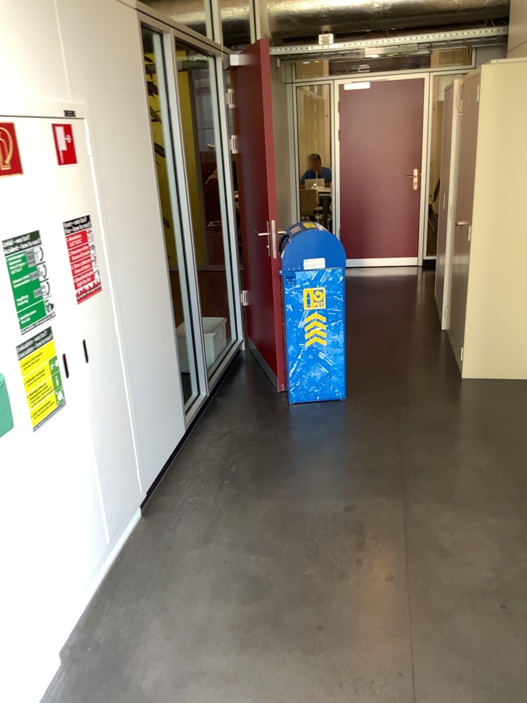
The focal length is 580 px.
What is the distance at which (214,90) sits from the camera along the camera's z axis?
394 centimetres

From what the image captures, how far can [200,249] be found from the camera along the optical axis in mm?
4254

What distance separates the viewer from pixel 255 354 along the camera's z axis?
4.36m

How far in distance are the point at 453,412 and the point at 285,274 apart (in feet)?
4.17

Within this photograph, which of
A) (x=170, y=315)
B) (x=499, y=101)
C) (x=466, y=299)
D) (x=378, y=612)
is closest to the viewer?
(x=378, y=612)

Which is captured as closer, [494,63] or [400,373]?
[494,63]

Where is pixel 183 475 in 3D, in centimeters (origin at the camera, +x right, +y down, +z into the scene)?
(-40, 66, 294)

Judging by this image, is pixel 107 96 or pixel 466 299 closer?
pixel 107 96

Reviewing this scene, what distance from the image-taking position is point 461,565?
2.21 meters

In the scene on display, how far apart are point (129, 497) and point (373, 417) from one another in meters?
1.54

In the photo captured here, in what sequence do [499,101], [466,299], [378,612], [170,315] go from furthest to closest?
1. [466,299]
2. [499,101]
3. [170,315]
4. [378,612]

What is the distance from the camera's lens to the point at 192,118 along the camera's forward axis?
4.03m

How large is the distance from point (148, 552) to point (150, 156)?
1.78m

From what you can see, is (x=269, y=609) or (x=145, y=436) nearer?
(x=269, y=609)

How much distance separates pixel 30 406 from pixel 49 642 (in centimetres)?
76

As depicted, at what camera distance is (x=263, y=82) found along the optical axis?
3.31 m

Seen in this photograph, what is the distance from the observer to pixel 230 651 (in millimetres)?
1905

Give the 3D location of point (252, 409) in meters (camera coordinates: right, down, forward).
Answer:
(-0.06, 0.41, 3.63)

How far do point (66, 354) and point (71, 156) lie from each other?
0.66 m

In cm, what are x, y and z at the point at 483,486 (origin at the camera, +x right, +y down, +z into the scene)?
(102, 65, 268)

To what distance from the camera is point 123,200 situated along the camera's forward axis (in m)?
2.45

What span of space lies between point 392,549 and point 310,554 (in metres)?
0.33

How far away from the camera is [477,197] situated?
3.51m
